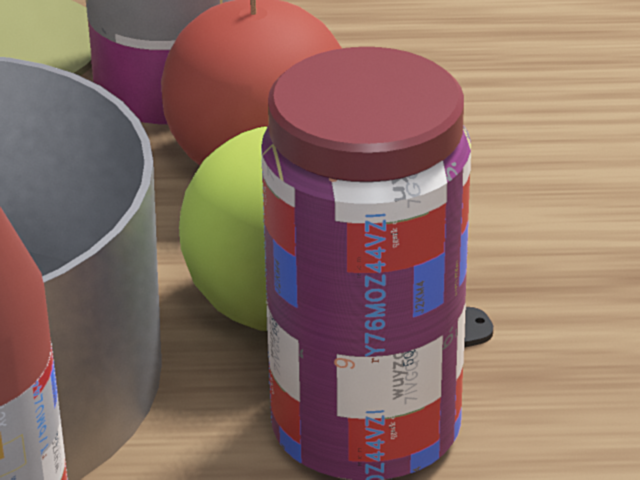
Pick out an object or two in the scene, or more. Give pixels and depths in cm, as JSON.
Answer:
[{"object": "jar", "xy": [366, 260], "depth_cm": 66.1}]

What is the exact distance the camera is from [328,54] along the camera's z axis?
0.686m

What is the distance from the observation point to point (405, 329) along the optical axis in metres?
0.681

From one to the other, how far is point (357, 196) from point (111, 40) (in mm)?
291

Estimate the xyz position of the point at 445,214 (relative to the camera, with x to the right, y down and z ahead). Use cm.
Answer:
(4.2, -0.8, 66.4)

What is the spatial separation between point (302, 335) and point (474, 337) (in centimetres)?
12.0

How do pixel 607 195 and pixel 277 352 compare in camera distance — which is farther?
pixel 607 195

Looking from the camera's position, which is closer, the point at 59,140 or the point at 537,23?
the point at 59,140

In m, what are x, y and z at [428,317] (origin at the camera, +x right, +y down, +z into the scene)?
(0.037, 0.027, 0.684)

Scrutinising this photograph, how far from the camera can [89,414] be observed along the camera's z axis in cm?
71.8

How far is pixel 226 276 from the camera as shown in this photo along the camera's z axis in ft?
2.491

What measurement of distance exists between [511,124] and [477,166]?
0.039m

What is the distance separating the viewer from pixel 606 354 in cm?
78.5

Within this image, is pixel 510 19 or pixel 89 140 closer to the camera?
pixel 89 140

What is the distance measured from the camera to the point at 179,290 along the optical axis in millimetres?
822

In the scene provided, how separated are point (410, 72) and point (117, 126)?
0.141m

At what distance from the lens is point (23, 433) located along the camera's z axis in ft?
1.966

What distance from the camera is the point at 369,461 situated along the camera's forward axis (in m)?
0.714
